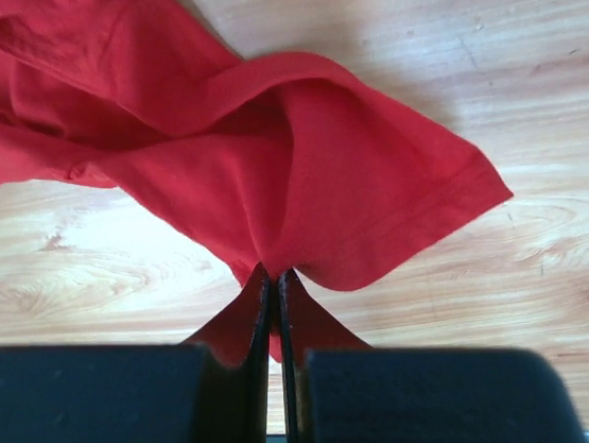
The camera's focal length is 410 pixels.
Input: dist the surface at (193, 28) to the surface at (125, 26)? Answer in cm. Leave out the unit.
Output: 3.2
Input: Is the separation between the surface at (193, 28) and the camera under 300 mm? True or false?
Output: true
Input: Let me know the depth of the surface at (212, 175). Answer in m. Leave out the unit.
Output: 0.203
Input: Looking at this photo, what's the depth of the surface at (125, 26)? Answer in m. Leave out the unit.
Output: 0.186
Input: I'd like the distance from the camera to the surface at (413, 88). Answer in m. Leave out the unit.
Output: 0.205
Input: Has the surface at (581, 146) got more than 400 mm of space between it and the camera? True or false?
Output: false
